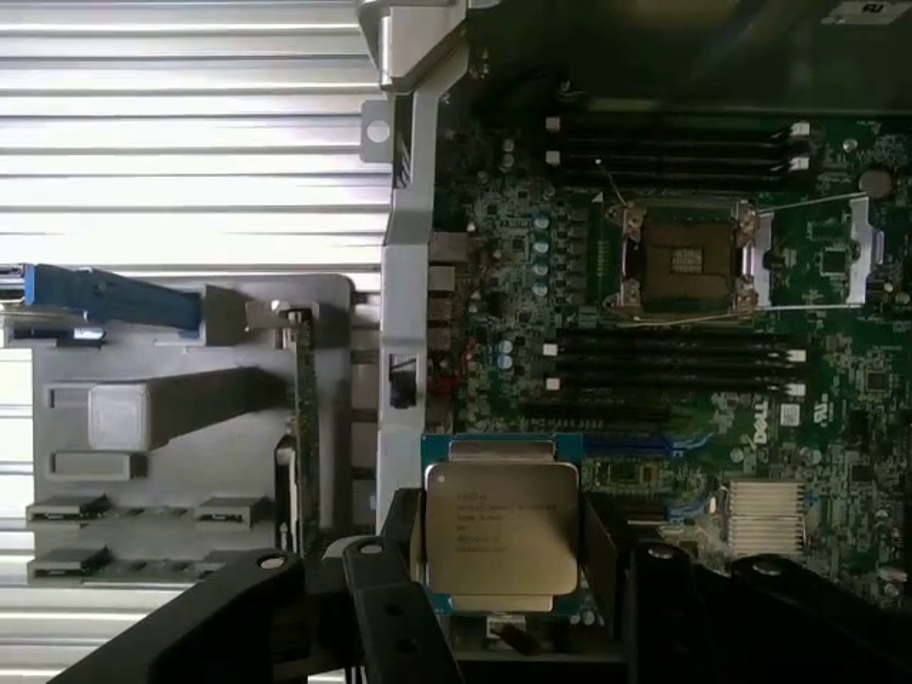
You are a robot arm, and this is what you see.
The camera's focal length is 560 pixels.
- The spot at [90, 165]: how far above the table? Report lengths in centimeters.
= 0.0
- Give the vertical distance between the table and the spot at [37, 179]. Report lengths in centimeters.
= 0.0
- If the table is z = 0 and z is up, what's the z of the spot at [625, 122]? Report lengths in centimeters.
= 1.5
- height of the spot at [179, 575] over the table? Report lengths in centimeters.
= 1.8
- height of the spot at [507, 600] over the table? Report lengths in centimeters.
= 23.2
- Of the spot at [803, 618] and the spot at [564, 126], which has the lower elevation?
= spot at [564, 126]
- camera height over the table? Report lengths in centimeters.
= 37.1
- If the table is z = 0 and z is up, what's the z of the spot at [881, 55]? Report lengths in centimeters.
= 8.2
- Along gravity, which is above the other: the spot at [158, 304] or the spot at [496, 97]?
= spot at [158, 304]
